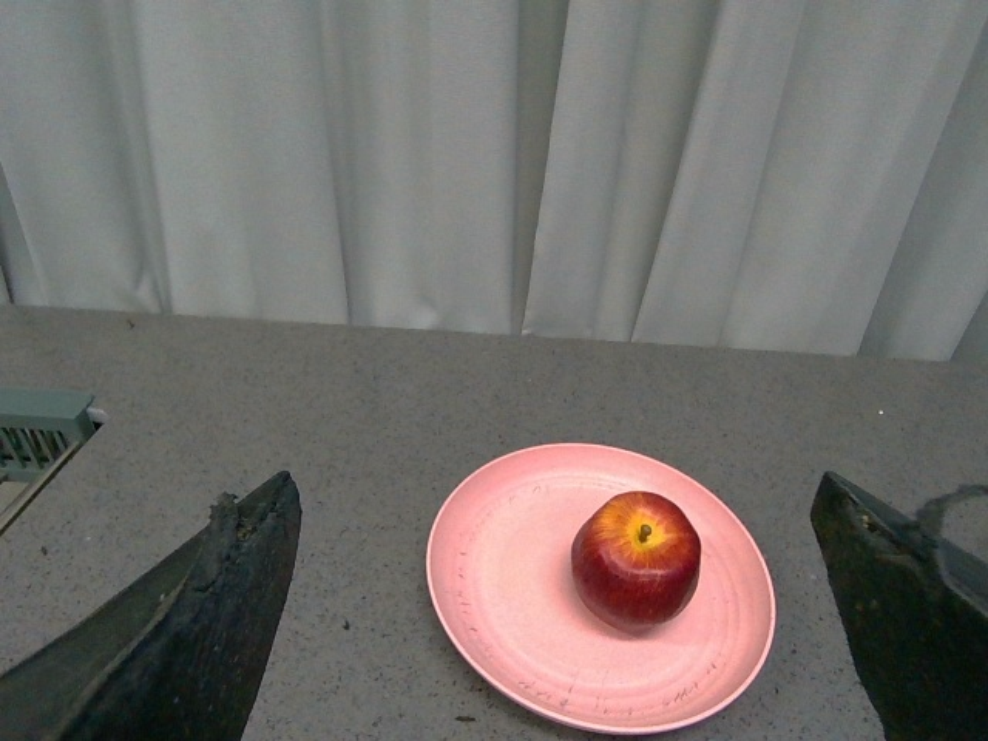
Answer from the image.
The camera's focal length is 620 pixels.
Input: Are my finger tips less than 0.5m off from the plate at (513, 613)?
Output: Yes
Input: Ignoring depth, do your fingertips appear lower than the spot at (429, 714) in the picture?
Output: No.
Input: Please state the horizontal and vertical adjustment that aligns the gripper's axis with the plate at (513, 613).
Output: You'd move 0.4cm right and 26.2cm down.
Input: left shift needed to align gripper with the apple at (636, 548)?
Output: No
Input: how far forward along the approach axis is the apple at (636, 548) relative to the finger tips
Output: 18.4cm more.
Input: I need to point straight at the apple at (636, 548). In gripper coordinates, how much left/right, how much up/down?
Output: The gripper should go 7.5cm right and 19.9cm down.
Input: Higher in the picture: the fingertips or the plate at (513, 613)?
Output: In the picture, the fingertips appear higher than the plate at (513, 613).
